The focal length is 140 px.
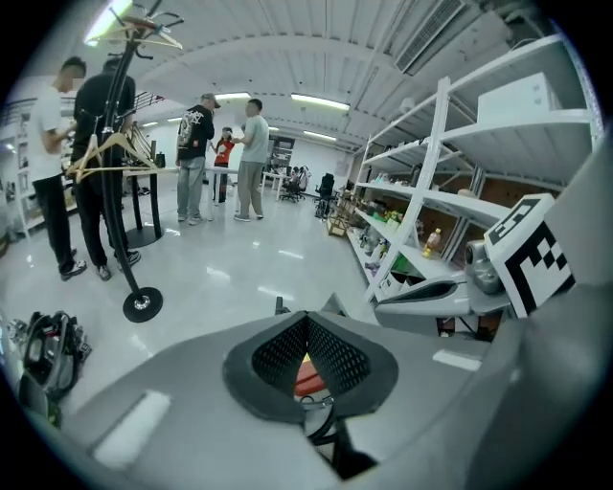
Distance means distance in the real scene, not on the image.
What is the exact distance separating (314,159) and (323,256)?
5.510m

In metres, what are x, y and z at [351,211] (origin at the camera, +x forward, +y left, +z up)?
(2.526, -0.840, 0.569)

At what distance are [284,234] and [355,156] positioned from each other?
549.1 centimetres

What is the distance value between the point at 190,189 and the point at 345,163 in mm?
5904

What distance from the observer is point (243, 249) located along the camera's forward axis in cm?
150.2

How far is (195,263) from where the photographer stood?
1087mm

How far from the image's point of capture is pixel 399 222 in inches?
55.04

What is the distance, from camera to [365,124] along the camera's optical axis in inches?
131.65

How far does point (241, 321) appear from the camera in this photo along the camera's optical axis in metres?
0.785

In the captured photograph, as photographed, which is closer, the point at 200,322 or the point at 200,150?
the point at 200,322

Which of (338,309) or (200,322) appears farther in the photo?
(200,322)

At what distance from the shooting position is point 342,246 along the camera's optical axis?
2253mm

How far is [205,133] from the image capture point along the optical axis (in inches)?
51.19

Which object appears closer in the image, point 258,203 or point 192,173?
point 192,173

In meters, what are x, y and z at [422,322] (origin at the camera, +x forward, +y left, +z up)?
(0.088, -0.093, -0.064)

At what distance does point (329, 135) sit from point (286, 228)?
4.439 m

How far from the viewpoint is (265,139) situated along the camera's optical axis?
5.810 feet

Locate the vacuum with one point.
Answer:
(306, 380)
